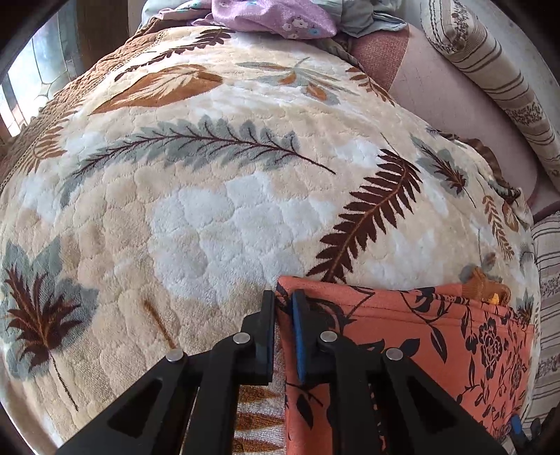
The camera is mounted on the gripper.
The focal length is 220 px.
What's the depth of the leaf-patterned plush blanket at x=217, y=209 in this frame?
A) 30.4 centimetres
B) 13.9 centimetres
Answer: B) 13.9 centimetres
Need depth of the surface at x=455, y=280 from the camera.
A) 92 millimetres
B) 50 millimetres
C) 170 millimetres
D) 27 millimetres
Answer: C) 170 millimetres
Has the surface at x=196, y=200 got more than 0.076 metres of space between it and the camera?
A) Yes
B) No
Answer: A) Yes
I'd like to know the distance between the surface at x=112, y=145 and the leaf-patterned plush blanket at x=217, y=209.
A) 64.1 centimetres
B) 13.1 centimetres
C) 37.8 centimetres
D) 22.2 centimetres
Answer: B) 13.1 centimetres
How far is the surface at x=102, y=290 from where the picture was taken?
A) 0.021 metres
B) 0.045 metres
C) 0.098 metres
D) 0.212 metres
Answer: C) 0.098 metres
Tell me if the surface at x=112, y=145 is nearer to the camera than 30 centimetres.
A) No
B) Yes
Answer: B) Yes
